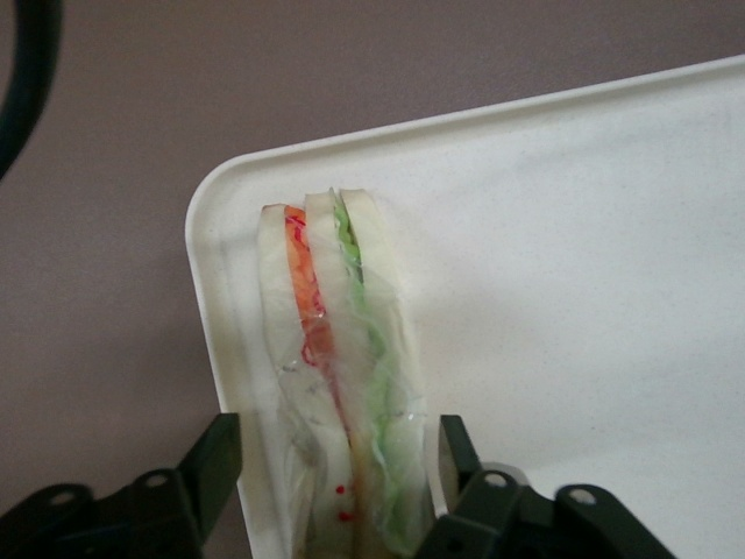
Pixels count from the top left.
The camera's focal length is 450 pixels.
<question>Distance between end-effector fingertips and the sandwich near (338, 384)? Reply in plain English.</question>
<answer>From the fingertips, the distance to the sandwich near (338, 384) comes to 1.2 inches.</answer>
